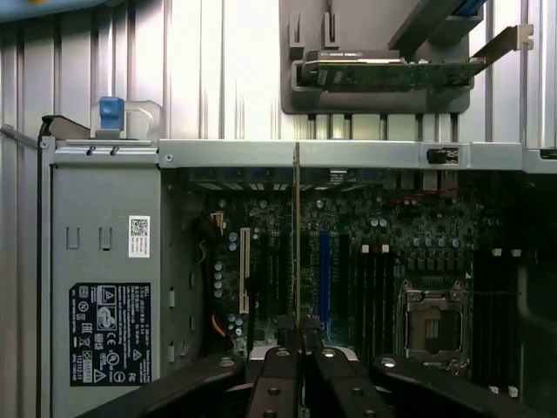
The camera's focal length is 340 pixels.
(1) The spot at (x=232, y=370) and the spot at (x=14, y=117): distance?
A. 16.2 inches
B. 29.9 inches
Solution: A
(2) What's the difference between how far the spot at (x=13, y=374) is and how far the spot at (x=232, y=370) is from the camera?
A. 10.9 inches
B. 15.4 inches
C. 7.8 inches
Solution: A
(3) How far back from the lens is the spot at (x=257, y=276)?
A. 3.0 inches
B. 8.3 inches
C. 5.0 inches
D. 13.8 inches
Solution: D
(4) Which lies at the greater depth: the spot at (x=14, y=117) or the spot at (x=134, y=333)?
A. the spot at (x=14, y=117)
B. the spot at (x=134, y=333)
Solution: A
(5) How do the spot at (x=468, y=308) and the spot at (x=290, y=177) compare, which is closer to the camera?
A. the spot at (x=468, y=308)
B. the spot at (x=290, y=177)
Solution: B
(6) What's the spatial distance between the spot at (x=290, y=177) and the spot at (x=468, y=308)?
A. 18.9 inches
B. 35.5 inches
C. 10.1 inches
Solution: C
